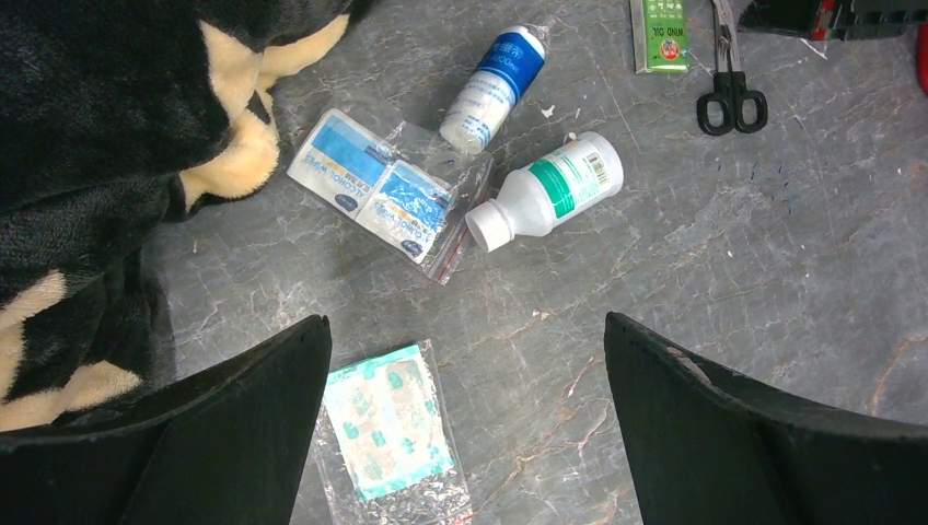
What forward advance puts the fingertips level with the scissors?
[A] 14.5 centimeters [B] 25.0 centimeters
B
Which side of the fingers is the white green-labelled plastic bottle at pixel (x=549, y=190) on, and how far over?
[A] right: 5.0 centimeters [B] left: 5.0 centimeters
A
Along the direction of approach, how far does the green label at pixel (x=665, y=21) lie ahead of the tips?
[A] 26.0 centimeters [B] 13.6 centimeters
A
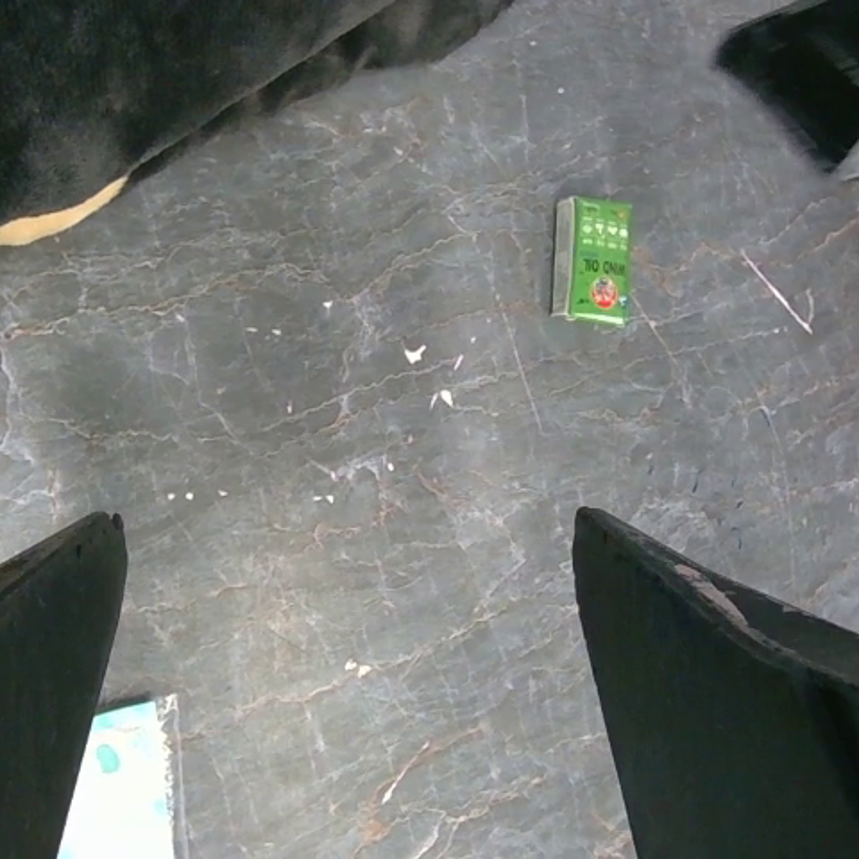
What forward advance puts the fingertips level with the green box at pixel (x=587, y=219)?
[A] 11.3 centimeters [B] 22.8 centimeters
B
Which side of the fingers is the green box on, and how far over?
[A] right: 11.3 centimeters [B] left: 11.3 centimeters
A
